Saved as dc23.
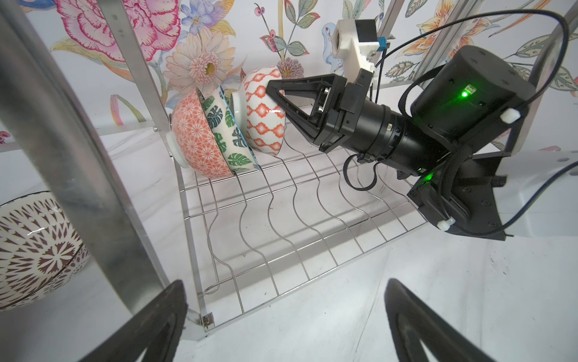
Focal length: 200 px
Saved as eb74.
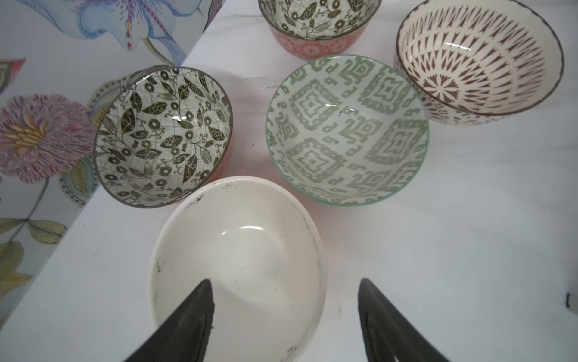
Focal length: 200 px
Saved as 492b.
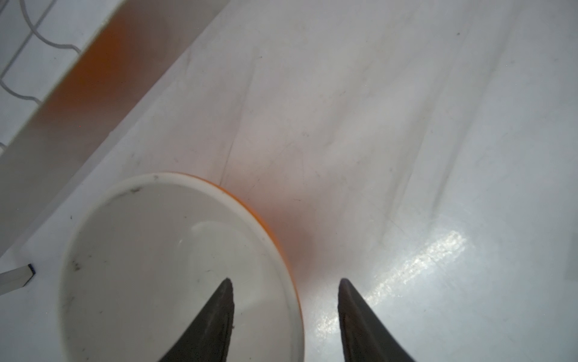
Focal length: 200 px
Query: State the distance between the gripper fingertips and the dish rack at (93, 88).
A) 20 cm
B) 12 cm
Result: B) 12 cm
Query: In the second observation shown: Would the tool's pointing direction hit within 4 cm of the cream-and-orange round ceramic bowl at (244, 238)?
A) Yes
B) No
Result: B) No
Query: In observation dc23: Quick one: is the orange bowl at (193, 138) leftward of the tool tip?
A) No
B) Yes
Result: B) Yes
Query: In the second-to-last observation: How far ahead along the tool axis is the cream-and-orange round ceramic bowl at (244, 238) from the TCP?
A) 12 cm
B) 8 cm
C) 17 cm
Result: B) 8 cm
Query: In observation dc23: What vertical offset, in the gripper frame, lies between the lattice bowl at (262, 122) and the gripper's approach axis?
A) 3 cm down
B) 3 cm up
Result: B) 3 cm up
